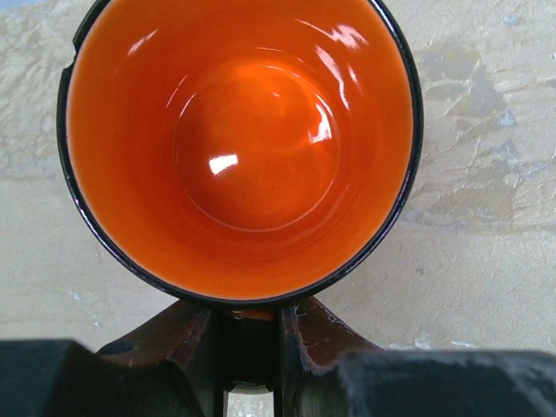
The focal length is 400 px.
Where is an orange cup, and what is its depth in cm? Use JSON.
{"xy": [242, 97], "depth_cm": 13.8}
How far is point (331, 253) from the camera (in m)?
0.101
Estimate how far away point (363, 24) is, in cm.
9.8
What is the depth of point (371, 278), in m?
0.193
